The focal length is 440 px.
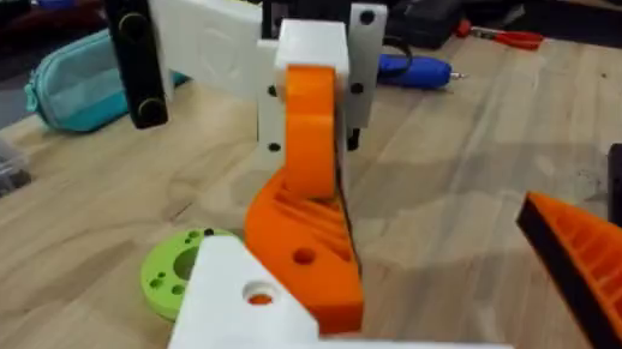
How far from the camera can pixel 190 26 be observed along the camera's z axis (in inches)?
10.65

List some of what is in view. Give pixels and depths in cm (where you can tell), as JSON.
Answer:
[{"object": "teal pouch", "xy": [87, 76], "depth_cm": 56.6}, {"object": "green ring disc", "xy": [175, 272]}]

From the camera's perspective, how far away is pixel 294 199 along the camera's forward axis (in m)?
0.166

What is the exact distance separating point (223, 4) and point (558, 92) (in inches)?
23.20

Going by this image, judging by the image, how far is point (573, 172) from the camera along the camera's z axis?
0.498 metres

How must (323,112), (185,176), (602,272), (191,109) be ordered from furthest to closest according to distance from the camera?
1. (191,109)
2. (185,176)
3. (323,112)
4. (602,272)

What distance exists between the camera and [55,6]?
1376 millimetres

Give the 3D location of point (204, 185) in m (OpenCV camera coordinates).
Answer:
(-0.116, 0.012, 0.478)

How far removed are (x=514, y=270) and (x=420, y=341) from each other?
11.3cm

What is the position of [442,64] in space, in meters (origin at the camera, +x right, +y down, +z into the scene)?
(0.194, -0.163, 0.648)

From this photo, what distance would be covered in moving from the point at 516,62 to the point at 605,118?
203mm

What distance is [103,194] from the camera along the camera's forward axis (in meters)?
0.465

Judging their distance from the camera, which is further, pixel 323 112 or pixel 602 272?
pixel 323 112

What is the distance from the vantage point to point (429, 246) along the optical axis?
0.403m

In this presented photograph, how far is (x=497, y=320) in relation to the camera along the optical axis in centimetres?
33.7

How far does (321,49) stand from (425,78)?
19.50 inches

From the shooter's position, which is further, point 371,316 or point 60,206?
point 60,206

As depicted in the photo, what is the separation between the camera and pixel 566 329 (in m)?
0.331
